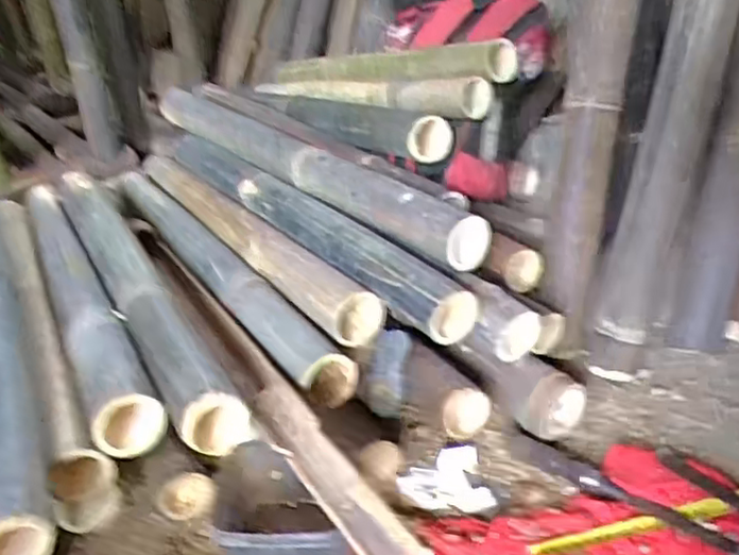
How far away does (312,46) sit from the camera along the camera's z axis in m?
1.71

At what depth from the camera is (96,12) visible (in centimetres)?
151.5

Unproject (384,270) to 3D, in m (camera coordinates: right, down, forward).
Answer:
(0.015, -0.007, 0.709)

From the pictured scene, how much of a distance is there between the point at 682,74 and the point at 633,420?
0.37 metres

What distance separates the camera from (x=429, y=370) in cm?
74.7

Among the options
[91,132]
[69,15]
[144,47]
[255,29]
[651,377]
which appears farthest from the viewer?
[144,47]

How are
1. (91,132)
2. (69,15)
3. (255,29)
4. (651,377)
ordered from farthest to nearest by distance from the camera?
(255,29)
(91,132)
(69,15)
(651,377)

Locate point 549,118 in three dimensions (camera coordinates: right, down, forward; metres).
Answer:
(0.293, -0.259, 1.193)

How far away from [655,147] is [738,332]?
255 mm

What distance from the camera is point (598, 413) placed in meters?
0.80

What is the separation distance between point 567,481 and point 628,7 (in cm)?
50.6

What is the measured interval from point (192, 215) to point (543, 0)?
1.986 feet

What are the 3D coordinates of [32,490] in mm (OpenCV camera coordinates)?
(-250, 158, 542)

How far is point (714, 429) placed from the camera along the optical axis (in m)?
0.77

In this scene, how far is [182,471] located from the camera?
72.5cm

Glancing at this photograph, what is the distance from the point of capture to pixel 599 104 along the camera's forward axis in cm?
78.9

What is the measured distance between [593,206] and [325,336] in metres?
0.33

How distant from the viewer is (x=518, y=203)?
1074 millimetres

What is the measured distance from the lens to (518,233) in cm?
101.0

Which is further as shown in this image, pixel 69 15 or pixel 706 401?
pixel 69 15

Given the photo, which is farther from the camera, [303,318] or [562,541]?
[303,318]

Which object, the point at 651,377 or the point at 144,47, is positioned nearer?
the point at 651,377

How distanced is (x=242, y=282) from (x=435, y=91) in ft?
1.14
